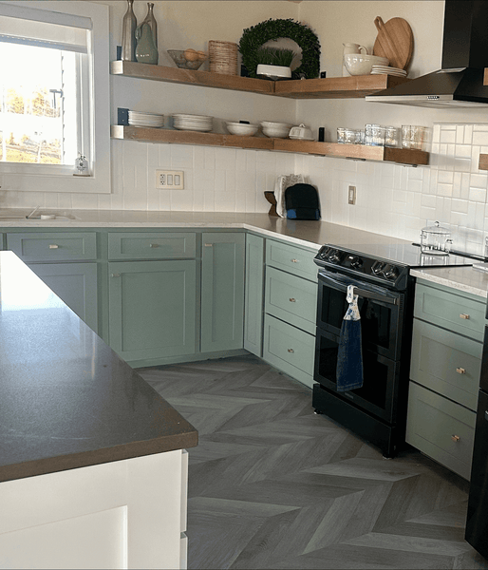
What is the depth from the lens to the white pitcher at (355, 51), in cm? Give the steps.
Edges: (351, 42), (351, 75)
True span across the view ≈ 18.9 cm
Span in pixels = 75 - 42 = 33 px
Focal length ≈ 640 px
Depth = focal length · true span / span in pixels = 640 · 18.9 / 33 = 366.5 cm
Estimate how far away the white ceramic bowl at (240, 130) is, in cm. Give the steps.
Edges: (226, 126), (258, 129)
True span across the view ≈ 22.6 cm
Span in pixels = √((258 - 226)² + (129 - 126)²) = 32 px
Depth = focal length · true span / span in pixels = 640 · 22.6 / 32 = 452.0 cm
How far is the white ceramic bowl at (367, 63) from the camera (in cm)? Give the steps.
Edges: (343, 64), (388, 64)
True span across the view ≈ 25.6 cm
Span in pixels = 388 - 343 = 45 px
Depth = focal length · true span / span in pixels = 640 · 25.6 / 45 = 364.1 cm
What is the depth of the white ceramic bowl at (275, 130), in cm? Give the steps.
Edges: (261, 127), (289, 130)
True span across the view ≈ 20.5 cm
Span in pixels = √((289 - 261)² + (130 - 127)²) = 28 px
Depth = focal length · true span / span in pixels = 640 · 20.5 / 28 = 468.6 cm
